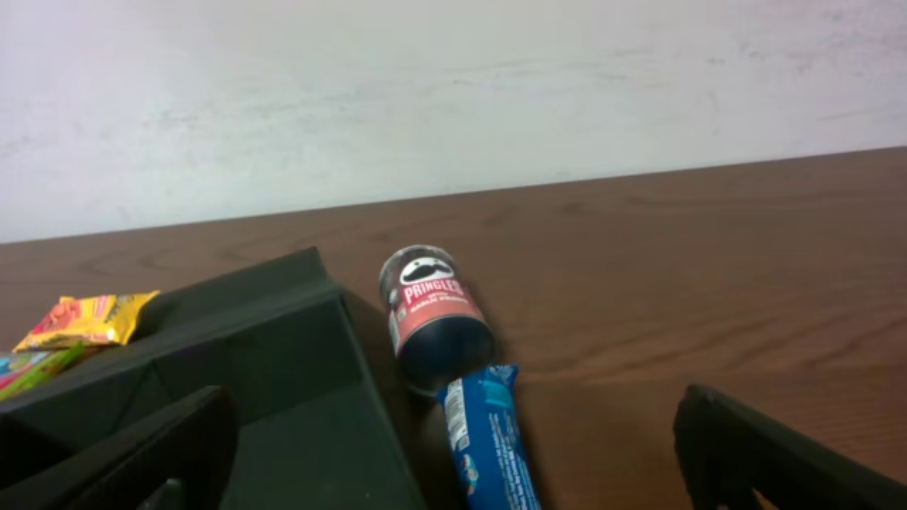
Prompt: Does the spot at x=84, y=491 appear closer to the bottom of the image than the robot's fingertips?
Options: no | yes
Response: yes

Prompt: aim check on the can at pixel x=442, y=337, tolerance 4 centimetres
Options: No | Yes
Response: No

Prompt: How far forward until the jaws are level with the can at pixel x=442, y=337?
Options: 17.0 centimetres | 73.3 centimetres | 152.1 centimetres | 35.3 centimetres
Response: 17.0 centimetres

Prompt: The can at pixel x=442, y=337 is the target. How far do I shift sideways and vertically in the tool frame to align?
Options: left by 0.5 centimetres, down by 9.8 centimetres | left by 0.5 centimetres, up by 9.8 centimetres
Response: left by 0.5 centimetres, down by 9.8 centimetres

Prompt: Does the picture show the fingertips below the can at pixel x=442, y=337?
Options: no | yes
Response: yes

